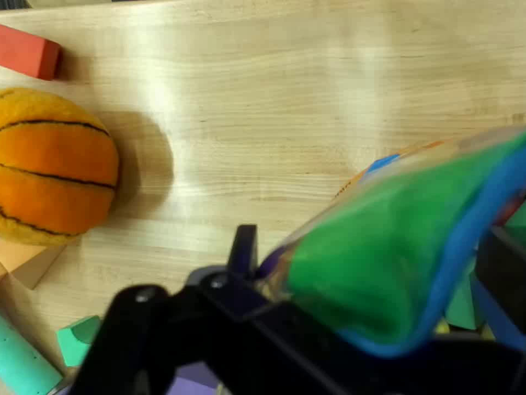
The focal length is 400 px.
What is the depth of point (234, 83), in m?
0.34
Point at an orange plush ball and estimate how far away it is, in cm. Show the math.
Pixel: (32, 165)
Edge pixels: (17, 242), (46, 91)
Apparent span = √((46 - 17)² + (242 - 91)²) = 154 px
Real span ≈ 12.2 cm
Distance from the camera = focal length × real span / apparent span = 400 × 12.2 / 154 = 31.7 cm
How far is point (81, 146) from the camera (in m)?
0.33
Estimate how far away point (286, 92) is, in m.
0.33
